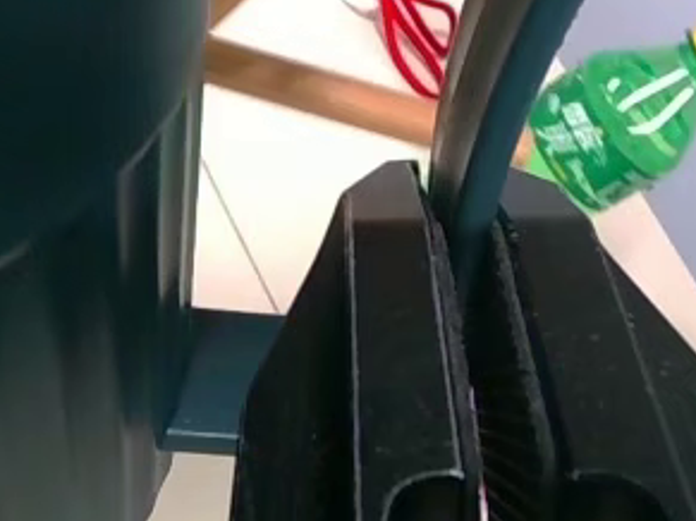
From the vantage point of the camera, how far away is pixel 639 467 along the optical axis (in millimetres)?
62

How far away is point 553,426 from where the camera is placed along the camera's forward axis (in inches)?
2.55

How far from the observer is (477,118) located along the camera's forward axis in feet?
0.240

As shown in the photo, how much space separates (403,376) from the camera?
6.5cm

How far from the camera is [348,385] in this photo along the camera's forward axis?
0.212 feet

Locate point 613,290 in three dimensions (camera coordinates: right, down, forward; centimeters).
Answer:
(2.0, 0.2, 7.3)

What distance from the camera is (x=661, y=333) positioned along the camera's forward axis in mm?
70

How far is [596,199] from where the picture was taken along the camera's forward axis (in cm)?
40.7

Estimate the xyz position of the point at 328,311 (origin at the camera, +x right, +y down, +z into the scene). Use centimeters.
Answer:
(-0.1, 0.4, 7.1)

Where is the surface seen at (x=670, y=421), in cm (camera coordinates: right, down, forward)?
(2.1, 1.1, 6.5)

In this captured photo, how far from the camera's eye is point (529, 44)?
6.8 centimetres

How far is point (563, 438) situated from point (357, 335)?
1.5 centimetres

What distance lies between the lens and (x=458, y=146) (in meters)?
0.077

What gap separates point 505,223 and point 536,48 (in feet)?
0.055
